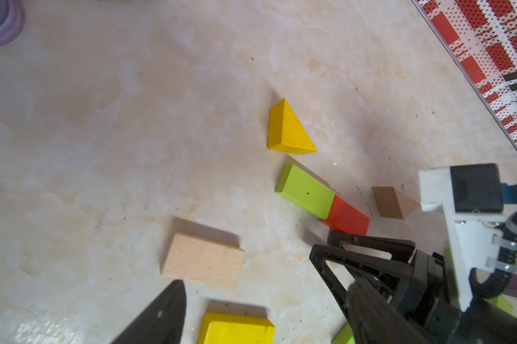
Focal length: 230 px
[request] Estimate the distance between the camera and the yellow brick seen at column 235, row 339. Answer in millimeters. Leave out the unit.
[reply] 182
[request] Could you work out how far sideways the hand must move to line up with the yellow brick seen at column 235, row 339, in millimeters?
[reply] left: 25
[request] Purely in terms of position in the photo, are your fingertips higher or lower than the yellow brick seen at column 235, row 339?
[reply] higher
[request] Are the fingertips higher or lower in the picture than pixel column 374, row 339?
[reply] higher
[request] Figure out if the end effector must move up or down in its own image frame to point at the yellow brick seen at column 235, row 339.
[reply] down
